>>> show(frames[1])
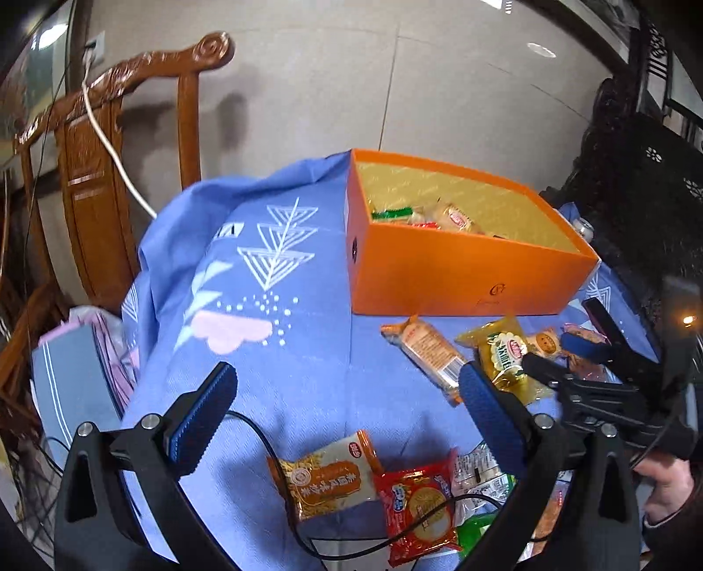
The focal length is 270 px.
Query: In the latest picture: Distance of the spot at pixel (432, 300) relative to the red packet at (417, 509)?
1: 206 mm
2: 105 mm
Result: 1: 206 mm
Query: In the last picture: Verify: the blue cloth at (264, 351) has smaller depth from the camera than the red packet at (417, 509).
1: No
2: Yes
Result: 1: No
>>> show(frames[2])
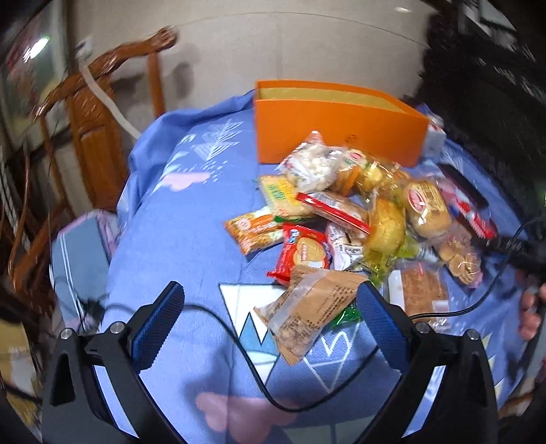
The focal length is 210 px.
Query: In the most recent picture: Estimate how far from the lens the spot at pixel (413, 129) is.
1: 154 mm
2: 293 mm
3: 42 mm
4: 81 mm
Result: 2: 293 mm
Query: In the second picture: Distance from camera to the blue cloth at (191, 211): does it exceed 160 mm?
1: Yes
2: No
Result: 1: Yes
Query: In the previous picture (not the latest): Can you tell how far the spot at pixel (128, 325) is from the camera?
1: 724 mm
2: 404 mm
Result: 2: 404 mm
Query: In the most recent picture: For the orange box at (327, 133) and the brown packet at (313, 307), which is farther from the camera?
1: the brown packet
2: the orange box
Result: 2: the orange box
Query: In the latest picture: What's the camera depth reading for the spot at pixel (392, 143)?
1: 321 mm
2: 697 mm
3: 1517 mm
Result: 1: 321 mm
